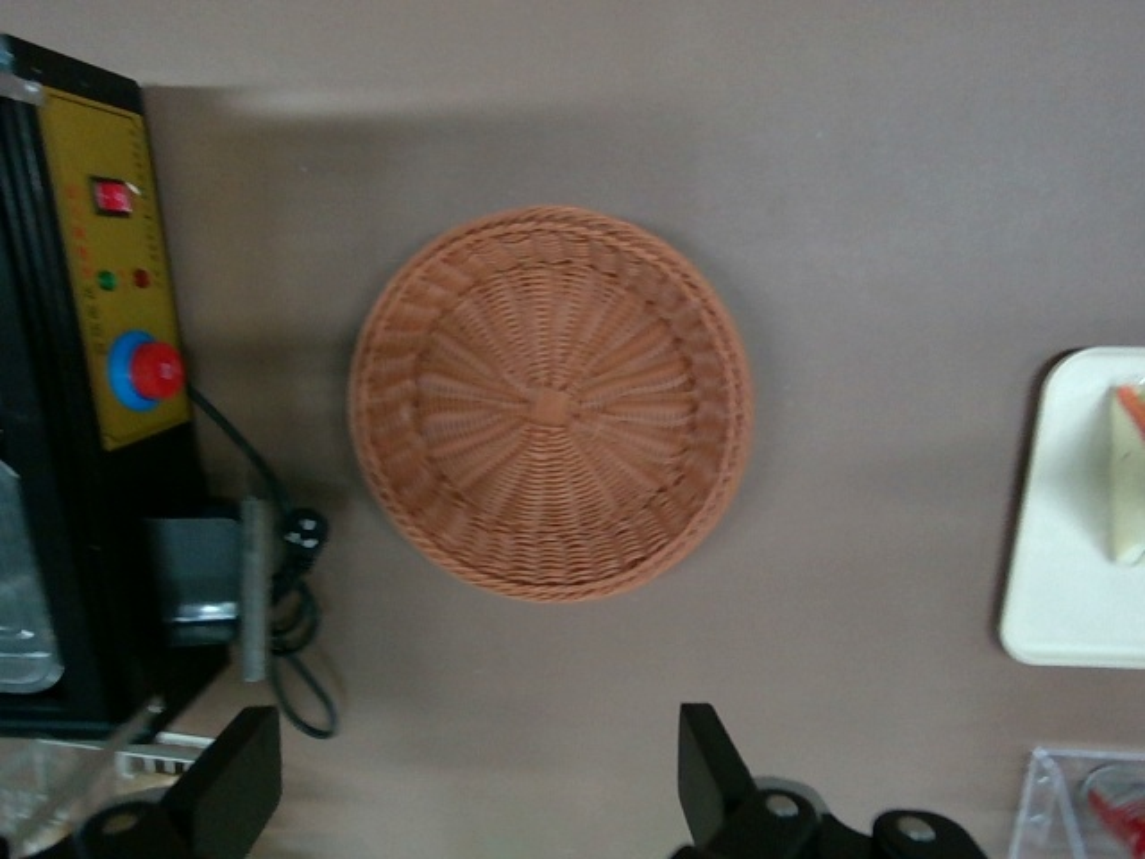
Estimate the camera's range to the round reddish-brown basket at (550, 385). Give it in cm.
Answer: Maybe 53.4cm.
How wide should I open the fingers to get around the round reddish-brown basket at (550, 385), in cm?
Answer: Best guess: 29.1cm.
